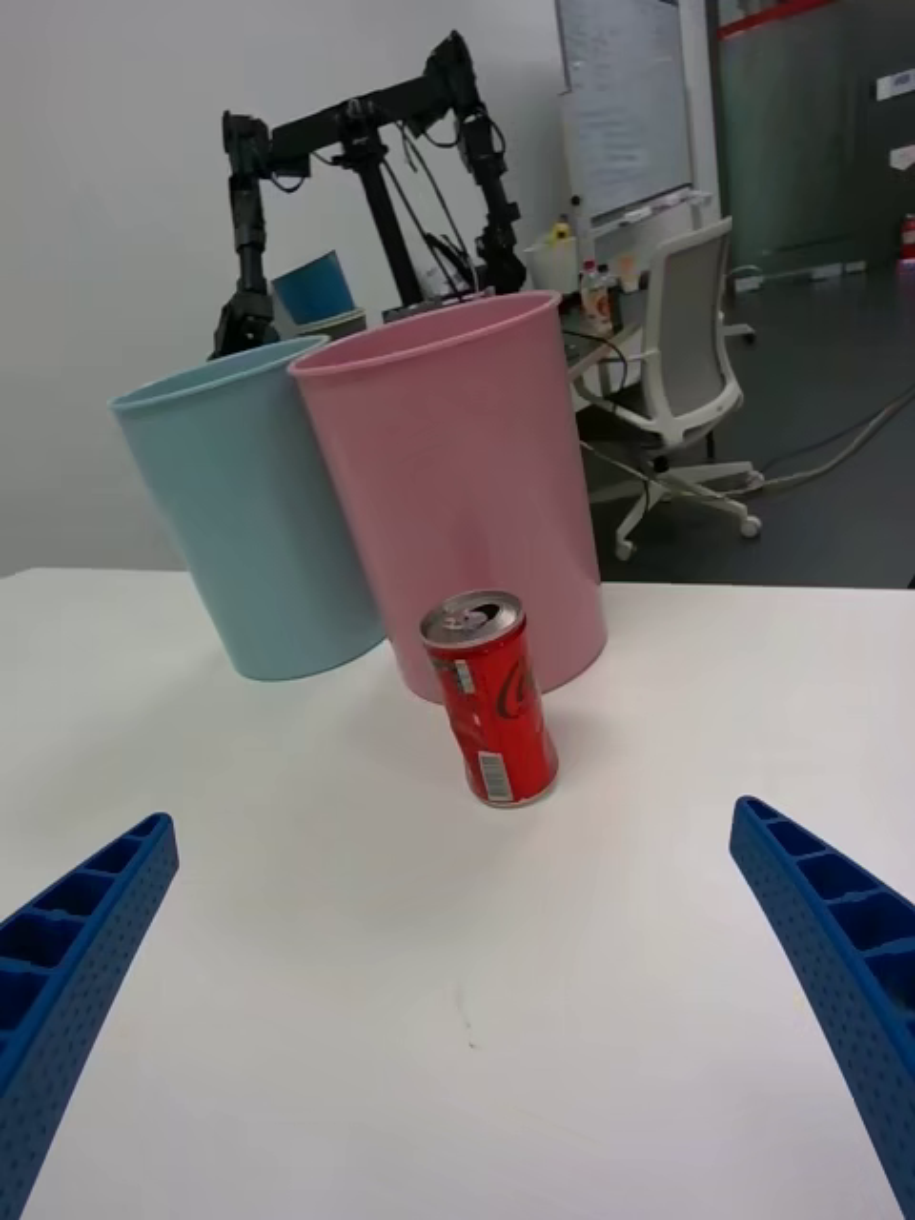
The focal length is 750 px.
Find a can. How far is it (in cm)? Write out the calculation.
Position in the image: (492, 698)
Opposite edges: (465, 593), (513, 807)
Span in pixels = sqrt((513 - 465)^2 + (807 - 593)^2) = 219 px
Actual span ≈ 11.3 cm
Depth = focal length * actual span / span in pixels = 750 * 11.3 / 219 = 38.7 cm
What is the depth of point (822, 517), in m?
2.494
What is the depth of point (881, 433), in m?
2.991
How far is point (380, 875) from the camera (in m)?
0.371
